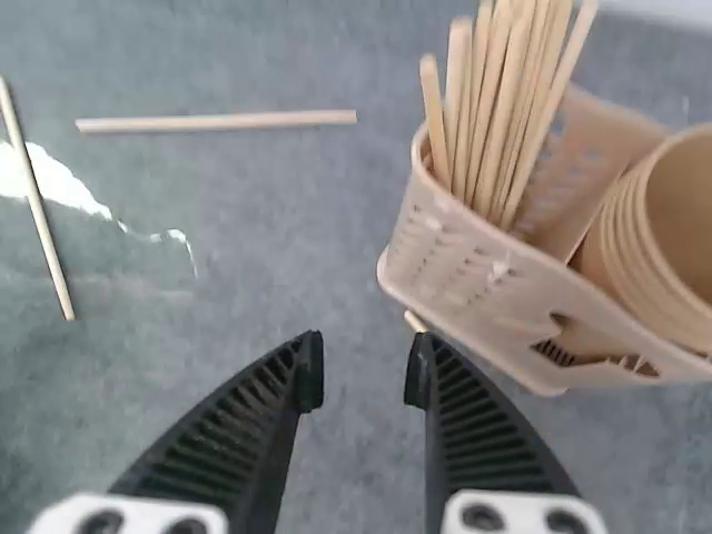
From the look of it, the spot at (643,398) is 31.7 cm from the camera.
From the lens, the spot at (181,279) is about 31.9 cm away.
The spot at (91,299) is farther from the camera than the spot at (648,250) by 16.1 cm.
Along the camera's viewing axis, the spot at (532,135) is 21.4 cm out.
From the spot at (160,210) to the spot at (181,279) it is 5.0 cm.
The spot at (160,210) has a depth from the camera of 33.2 cm.
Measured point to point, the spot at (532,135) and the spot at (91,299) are 27.1 cm apart.
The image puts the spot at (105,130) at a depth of 34.6 cm.
